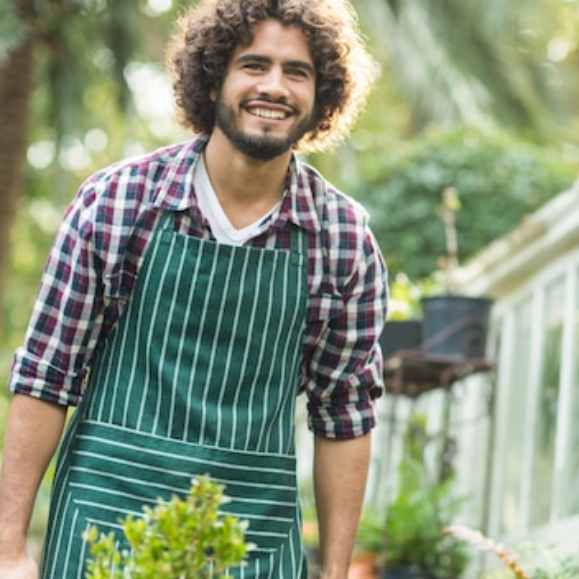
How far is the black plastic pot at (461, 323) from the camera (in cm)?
1190.8
